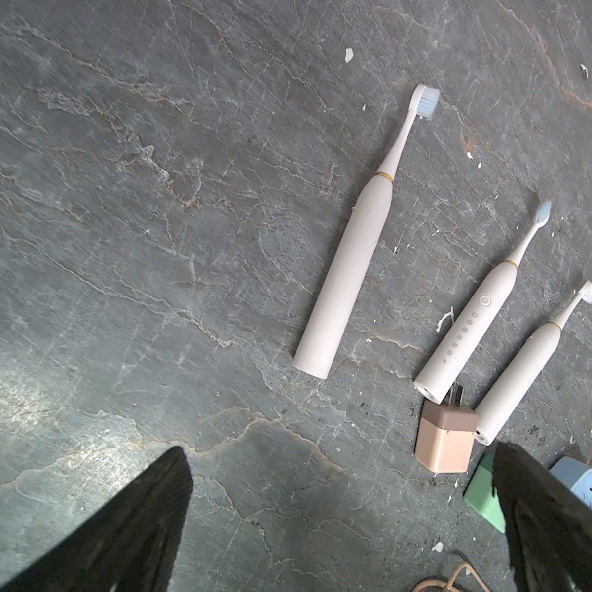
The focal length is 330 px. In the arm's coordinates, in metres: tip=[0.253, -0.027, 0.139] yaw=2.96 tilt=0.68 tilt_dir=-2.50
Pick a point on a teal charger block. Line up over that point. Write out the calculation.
Teal charger block: pixel (481, 498)
Where the gripper would land: (246, 370)
Offset right in the image ~ 0.196 m
Offset up in the image ~ -0.124 m
Image right, in the arm's axes = (cos(yaw), sin(yaw)) = (cos(2.96), sin(2.96)) = (-0.984, 0.181)
Image up, in the arm's axes = (-sin(yaw), cos(yaw)) = (-0.181, -0.984)
Move = offset right * image right + offset up * image up = 0.196 * (-0.984, 0.181) + (-0.124) * (-0.181, -0.984) = (-0.170, 0.157) m
New position = tip + move = (0.253, -0.027) + (-0.170, 0.157) = (0.083, 0.130) m
Distance to move = sqrt((-0.170)**2 + 0.157**2) = 0.231 m
Lined up before moving (within 0.02 m)? 0.231 >= 0.02, so no
